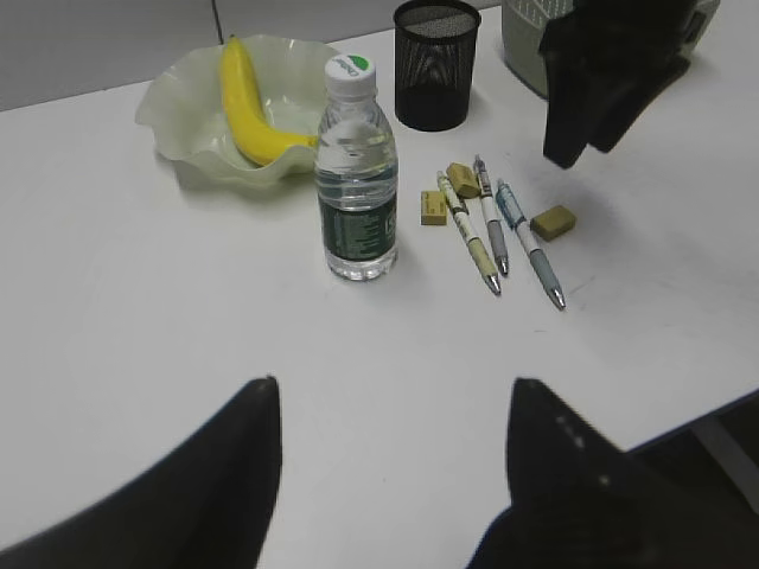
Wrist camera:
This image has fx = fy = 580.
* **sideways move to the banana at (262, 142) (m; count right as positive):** -0.11
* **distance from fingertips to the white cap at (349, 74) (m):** 0.27
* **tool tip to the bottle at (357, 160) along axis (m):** 0.27
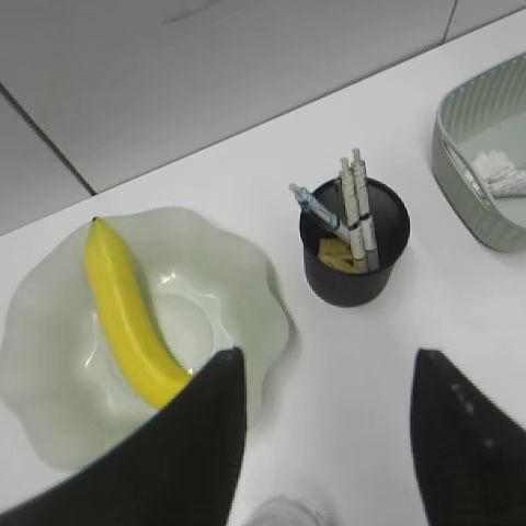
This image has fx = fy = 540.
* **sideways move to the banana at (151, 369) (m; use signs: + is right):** -0.13
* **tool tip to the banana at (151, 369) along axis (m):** 0.26
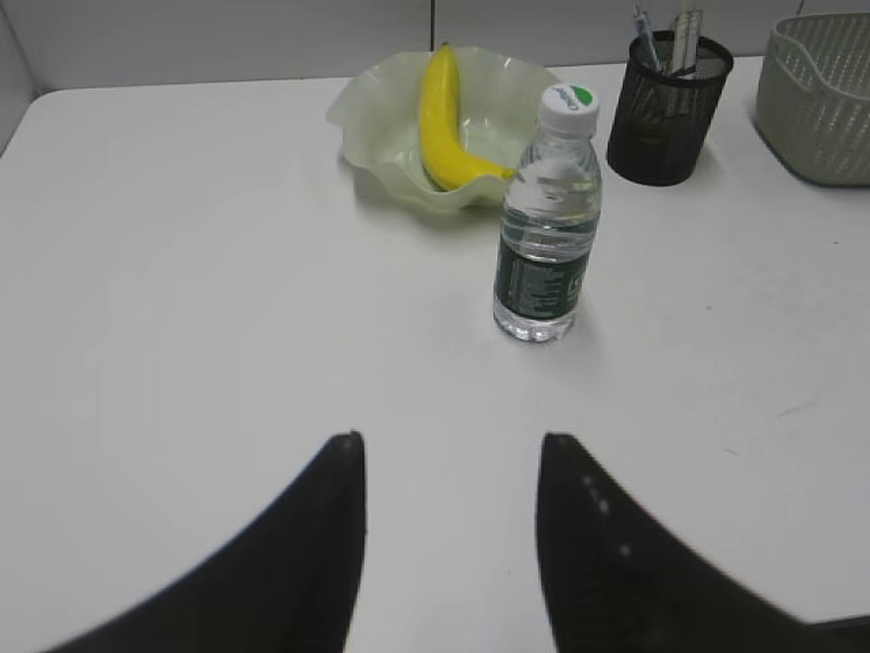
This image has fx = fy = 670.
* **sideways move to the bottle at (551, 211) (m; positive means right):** +0.06
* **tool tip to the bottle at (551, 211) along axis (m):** 0.26
